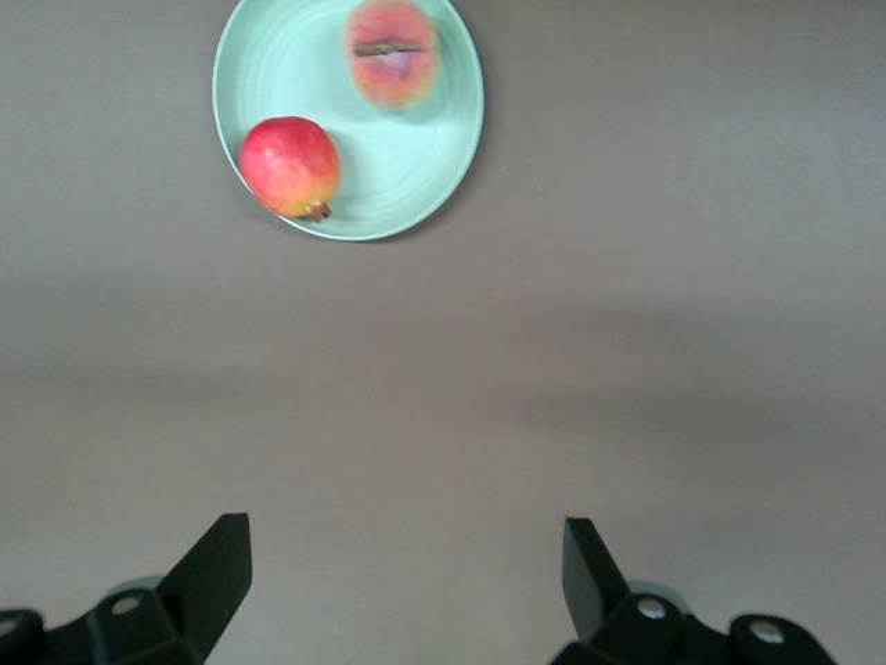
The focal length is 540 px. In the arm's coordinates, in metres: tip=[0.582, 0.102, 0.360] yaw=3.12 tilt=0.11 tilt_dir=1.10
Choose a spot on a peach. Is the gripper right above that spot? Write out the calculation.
Peach: pixel (392, 51)
Spot straight below the gripper: (449, 315)
Gap right in the image ≈ -0.038 m
Gap up in the image ≈ 0.213 m
Image right, in the arm's axes = (cos(yaw), sin(yaw)) = (cos(3.12), sin(3.12)) = (-1.000, 0.022)
Image up, in the arm's axes = (-sin(yaw), cos(yaw)) = (-0.022, -1.000)
Move = gap right × image right + gap up × image up = -0.038 × (-1.000, 0.022) + 0.213 × (-0.022, -1.000) = (0.033, -0.214) m
Goal = tip + move = (0.582, 0.102) + (0.033, -0.214) = (0.615, -0.112) m
Distance to move = √(0.033² + (-0.214)²) = 0.217 m
Lined up (within 0.02 m)? 0.217 ≥ 0.02, so no
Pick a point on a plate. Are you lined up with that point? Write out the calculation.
Plate: pixel (281, 65)
Spot straight below the gripper: (449, 315)
Gap right in the image ≈ -0.144 m
Gap up in the image ≈ 0.223 m
Image right, in the arm's axes = (cos(yaw), sin(yaw)) = (cos(3.12), sin(3.12)) = (-1.000, 0.022)
Image up, in the arm's axes = (-sin(yaw), cos(yaw)) = (-0.022, -1.000)
Move = gap right × image right + gap up × image up = -0.144 × (-1.000, 0.022) + 0.223 × (-0.022, -1.000) = (0.139, -0.226) m
Goal = tip + move = (0.582, 0.102) + (0.139, -0.226) = (0.721, -0.124) m
Distance to move = √(0.139² + (-0.226)²) = 0.265 m
Lined up (within 0.02 m)? 0.265 ≥ 0.02, so no
